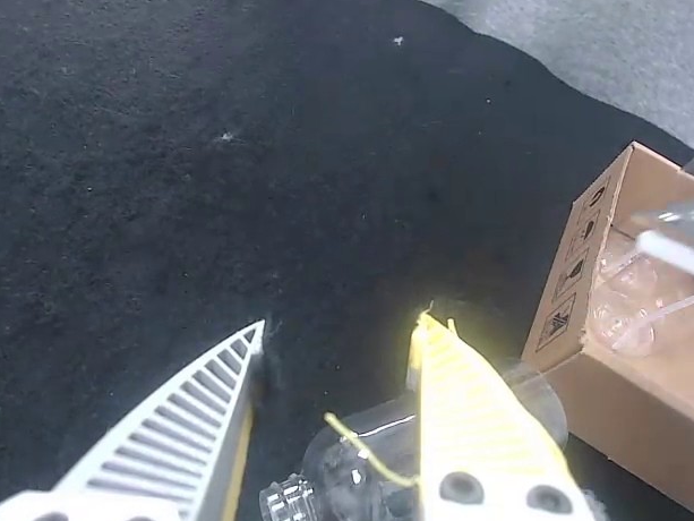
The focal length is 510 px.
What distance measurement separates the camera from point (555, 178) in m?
0.331

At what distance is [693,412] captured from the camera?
0.194m

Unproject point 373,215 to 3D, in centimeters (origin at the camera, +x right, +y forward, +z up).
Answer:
(1.4, 27.0, 2.3)

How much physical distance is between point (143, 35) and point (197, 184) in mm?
115

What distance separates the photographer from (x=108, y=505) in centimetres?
7.4

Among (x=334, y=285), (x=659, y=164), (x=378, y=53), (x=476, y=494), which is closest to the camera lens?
(x=476, y=494)

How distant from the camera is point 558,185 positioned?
329 millimetres

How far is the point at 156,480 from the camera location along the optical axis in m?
0.086

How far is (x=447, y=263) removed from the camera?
267 millimetres

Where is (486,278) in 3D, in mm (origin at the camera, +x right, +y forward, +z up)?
(72, 269, -9)

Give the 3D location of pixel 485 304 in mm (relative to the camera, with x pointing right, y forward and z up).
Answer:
(68, 259, -22)

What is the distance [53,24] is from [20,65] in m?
0.039

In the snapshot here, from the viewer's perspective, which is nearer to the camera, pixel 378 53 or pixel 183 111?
pixel 183 111

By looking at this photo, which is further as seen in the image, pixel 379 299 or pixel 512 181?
pixel 512 181

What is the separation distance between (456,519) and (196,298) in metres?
0.164

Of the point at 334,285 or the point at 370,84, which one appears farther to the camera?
the point at 370,84

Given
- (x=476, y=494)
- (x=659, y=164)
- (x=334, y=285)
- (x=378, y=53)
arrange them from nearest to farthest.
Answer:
(x=476, y=494)
(x=334, y=285)
(x=659, y=164)
(x=378, y=53)

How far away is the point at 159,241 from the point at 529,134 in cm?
25.2

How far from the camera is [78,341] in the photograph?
193mm

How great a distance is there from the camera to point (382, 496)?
0.160 metres

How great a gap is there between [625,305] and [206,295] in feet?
0.728

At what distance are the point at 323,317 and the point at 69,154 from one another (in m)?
0.142

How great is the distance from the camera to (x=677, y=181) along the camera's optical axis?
0.934 feet
